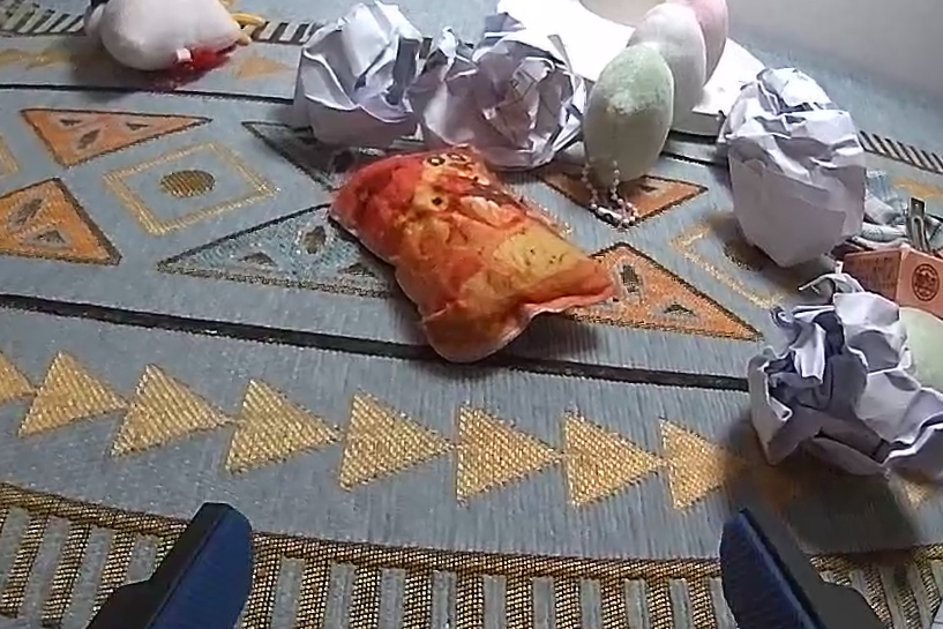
**Question:** Report the depth value at the orange plush snack bag @ (478, 263).
**Answer:** 0.175 meters

**Question:** 0.08 meters wide hole, the orange plush snack bag @ (478, 263) pass or not
Return a boolean.
**Answer:** true

**Question:** The small white plush @ (164, 23) — depth?
**Answer:** 0.240 meters

